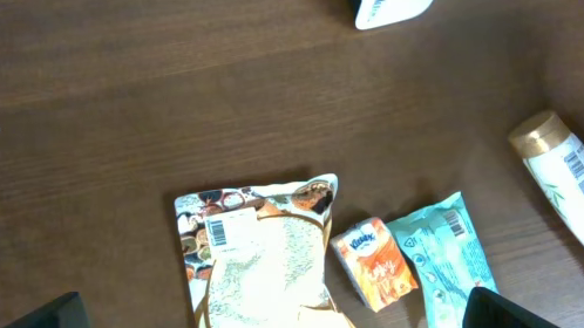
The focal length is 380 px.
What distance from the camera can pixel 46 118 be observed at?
36.3 cm

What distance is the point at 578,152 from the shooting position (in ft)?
1.30

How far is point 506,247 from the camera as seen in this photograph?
1.312 ft

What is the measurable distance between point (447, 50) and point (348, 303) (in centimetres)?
29.7

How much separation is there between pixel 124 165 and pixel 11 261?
0.13m

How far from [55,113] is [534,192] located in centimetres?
50.3

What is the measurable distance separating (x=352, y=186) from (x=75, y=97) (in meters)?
0.29

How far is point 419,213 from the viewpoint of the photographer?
0.38m

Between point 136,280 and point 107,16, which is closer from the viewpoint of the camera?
point 136,280

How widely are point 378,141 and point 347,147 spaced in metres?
0.03

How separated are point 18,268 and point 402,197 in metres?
0.37

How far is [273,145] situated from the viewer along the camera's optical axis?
15.27 inches

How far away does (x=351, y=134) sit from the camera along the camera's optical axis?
0.40m

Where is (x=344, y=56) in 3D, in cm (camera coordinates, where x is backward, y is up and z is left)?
(-41.9, 11.6, -5.6)

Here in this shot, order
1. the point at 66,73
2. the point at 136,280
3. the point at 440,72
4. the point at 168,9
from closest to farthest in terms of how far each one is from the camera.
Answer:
the point at 136,280 → the point at 66,73 → the point at 168,9 → the point at 440,72

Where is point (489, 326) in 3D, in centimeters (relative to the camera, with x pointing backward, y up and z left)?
(-8.5, -3.6, -4.4)

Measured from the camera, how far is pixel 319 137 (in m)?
0.40

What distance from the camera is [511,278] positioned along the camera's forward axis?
0.39 m

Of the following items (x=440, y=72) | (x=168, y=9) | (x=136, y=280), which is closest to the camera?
(x=136, y=280)

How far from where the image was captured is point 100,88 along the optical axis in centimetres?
37.6

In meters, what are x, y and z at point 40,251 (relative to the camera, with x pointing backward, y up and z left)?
(-0.338, -0.080, 0.232)

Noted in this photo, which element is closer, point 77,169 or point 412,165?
point 77,169

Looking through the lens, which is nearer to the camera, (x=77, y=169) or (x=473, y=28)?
(x=77, y=169)
